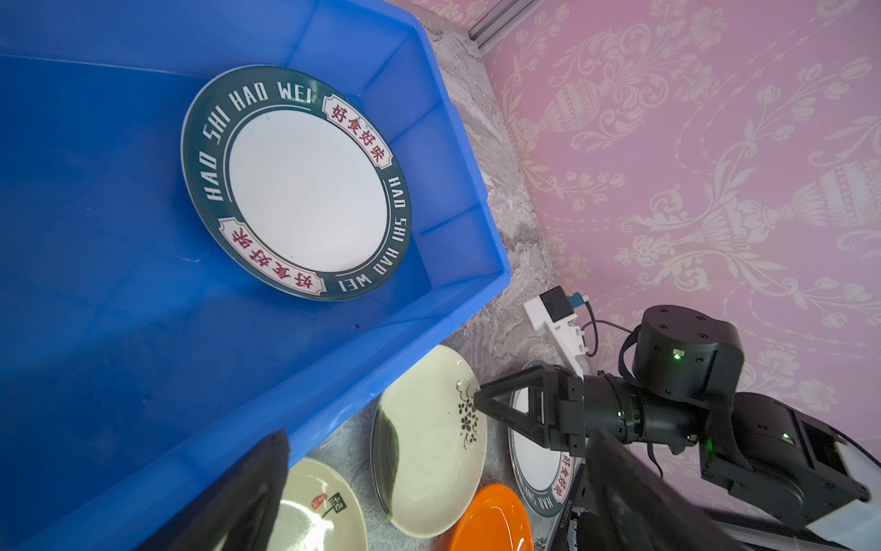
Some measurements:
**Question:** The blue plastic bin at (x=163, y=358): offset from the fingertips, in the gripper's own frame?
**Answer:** 15.6 cm to the left / 3.4 cm down / 7.7 cm forward

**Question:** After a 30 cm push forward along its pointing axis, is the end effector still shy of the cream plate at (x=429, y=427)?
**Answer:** No

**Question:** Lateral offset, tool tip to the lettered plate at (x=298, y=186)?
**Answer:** 10.9 cm to the left

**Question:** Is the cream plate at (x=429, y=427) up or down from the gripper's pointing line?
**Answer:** Down

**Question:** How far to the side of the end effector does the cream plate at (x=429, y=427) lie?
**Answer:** 0.6 cm to the left

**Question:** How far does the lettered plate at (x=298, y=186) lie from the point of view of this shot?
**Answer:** 24.8 cm

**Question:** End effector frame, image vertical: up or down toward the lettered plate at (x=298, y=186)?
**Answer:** Up

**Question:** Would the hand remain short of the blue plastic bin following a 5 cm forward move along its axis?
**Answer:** Yes

